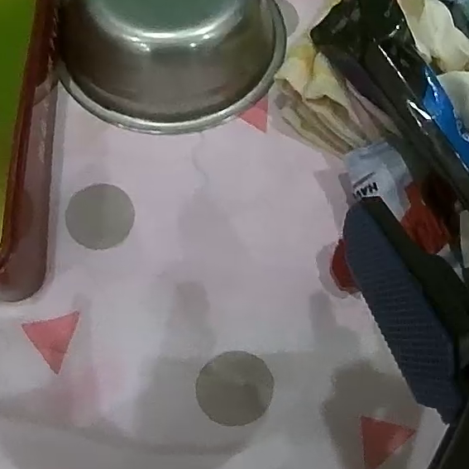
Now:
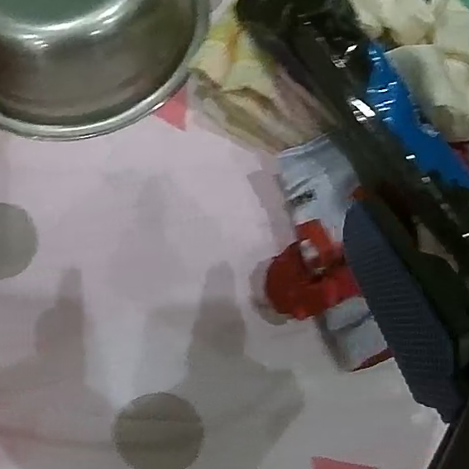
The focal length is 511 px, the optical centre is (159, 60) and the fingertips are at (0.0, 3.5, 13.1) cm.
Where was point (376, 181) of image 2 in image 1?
[426, 175]
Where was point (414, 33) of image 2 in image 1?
[457, 63]
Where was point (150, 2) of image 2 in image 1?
[243, 22]
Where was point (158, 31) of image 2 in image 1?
[246, 47]
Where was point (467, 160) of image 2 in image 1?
out of view
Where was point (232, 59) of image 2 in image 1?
[311, 74]
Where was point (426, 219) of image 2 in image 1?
out of view
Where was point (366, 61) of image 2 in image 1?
[422, 80]
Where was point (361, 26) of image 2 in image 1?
[419, 53]
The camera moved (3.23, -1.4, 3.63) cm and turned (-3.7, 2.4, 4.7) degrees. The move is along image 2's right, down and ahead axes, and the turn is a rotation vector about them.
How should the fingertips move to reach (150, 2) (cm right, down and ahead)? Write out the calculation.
Same point in image 1: (243, 22)
Lens distortion: small
Corrected for the turn = (243, 22) rotated by (3.7, -2.4, -4.7) degrees = (217, -17)
Shift in x = 217 - 150 = 67 px
Pixels from centre = 217 - 159 = 58 px
Depth = (focal length * move right - pixels from centre * move ahead) / shift = (511 * 3.23 - 58 * 3.63) / 67 = (1650.53 - 210.54) / 67 = 1439.99 / 67 = 21.5 cm
Right of the camera = (x - centre x) * depth / focal length = (150 - 159) * 21.5 / 511 = -0.4 cm
Down from the camera = (y - centre y) * depth / focal length = (2 - 60) * 21.5 / 511 = -2.4 cm
Offset = (right, down, depth) - fingertips = (-0.4, -2.4, 21.5) - (0.0, 3.5, 13.1) = (-0.4, -5.9, 8.4) cm
Between the fingers? no
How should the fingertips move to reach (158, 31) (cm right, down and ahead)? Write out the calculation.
Same point in image 1: (246, 47)
Lens distortion: small
Corrected for the turn = (246, 47) rotated by (3.7, -2.4, -4.7) degrees = (222, 8)
Shift in x = 222 - 158 = 64 px
Pixels from centre = 222 - 159 = 63 px
Depth = (focal length * move right - pixels from centre * move ahead) / shift = (511 * 3.23 - 63 * 3.63) / 64 = (1650.53 - 228.69) / 64 = 1421.84 / 64 = 22.2 cm
Right of the camera = (x - centre x) * depth / focal length = (158 - 159) * 22.2 / 511 = 0.0 cm
Down from the camera = (y - centre y) * depth / focal length = (31 - 60) * 22.2 / 511 = -1.3 cm
Offset = (right, down, depth) - fingertips = (0.0, -1.3, 22.2) - (0.0, 3.5, 13.1) = (0.0, -4.8, 9.1) cm
Between the fingers? no
